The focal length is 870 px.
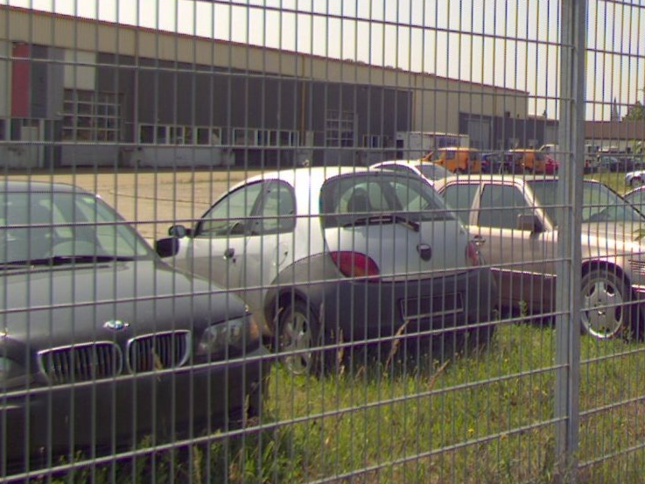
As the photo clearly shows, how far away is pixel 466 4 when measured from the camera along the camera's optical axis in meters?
2.92

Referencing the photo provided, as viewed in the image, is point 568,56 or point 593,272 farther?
point 593,272

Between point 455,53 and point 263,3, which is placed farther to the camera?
point 455,53

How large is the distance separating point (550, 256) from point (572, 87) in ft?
14.2

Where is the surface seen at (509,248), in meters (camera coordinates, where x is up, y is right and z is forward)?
(-0.06, 1.70, 7.76)

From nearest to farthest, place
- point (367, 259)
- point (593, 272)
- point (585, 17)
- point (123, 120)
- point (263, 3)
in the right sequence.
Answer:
point (263, 3) < point (585, 17) < point (367, 259) < point (593, 272) < point (123, 120)

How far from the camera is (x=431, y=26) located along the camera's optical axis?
284 centimetres

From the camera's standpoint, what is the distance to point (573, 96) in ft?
10.2

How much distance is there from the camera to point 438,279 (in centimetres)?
591

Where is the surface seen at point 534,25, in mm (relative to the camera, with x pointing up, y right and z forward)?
(760, 775, 3069)

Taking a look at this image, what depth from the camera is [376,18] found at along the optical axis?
2.74m

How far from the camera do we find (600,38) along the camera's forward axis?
3.29 m

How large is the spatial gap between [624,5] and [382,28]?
1.17 metres

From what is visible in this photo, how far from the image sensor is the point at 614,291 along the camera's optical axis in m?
6.81

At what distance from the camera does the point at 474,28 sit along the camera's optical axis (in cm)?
289

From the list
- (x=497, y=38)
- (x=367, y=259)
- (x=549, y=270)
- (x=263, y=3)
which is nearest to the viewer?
(x=263, y=3)

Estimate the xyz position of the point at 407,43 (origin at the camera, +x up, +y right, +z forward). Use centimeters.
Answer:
(62, 27, 277)

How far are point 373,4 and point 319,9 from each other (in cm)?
24

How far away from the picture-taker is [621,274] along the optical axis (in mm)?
6619

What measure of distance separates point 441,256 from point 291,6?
3585mm

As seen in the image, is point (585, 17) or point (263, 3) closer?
point (263, 3)

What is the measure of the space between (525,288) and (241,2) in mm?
5596

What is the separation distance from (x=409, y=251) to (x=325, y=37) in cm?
338
